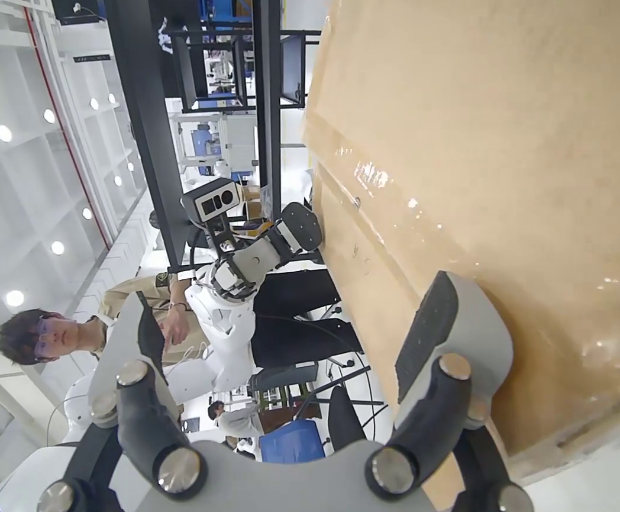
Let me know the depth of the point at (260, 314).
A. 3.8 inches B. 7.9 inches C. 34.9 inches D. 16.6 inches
C
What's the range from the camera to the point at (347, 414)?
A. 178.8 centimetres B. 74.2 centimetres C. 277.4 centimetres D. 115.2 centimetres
D
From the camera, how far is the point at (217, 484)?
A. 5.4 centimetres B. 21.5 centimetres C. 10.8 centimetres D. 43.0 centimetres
A
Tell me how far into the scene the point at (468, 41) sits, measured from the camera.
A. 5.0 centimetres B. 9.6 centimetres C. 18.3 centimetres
B
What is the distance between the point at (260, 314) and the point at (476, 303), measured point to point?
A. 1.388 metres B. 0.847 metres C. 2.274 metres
B
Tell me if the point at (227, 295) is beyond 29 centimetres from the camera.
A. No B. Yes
B
